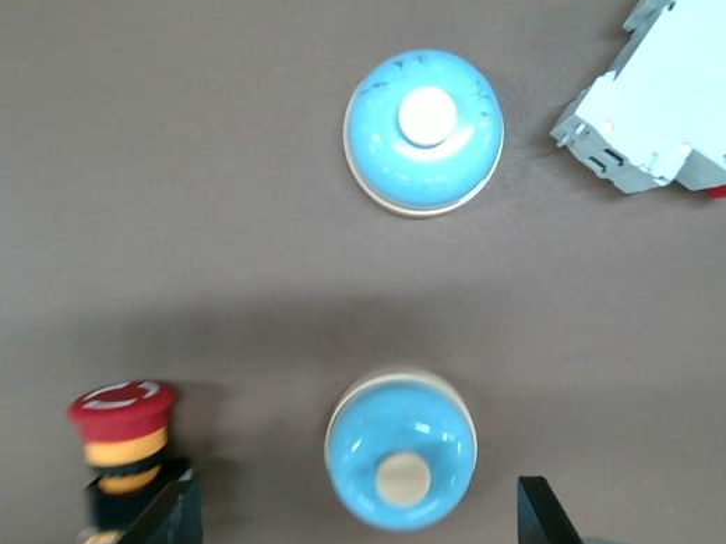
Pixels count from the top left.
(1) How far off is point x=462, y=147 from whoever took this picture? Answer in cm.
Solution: Approximately 19.0 cm
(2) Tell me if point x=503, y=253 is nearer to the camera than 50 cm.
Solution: Yes
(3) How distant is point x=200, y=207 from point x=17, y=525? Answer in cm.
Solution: Approximately 16.5 cm
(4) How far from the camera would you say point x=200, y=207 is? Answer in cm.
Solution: Approximately 23.3 cm
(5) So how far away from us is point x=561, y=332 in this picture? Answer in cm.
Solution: Approximately 22.4 cm
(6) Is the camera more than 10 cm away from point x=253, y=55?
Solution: Yes
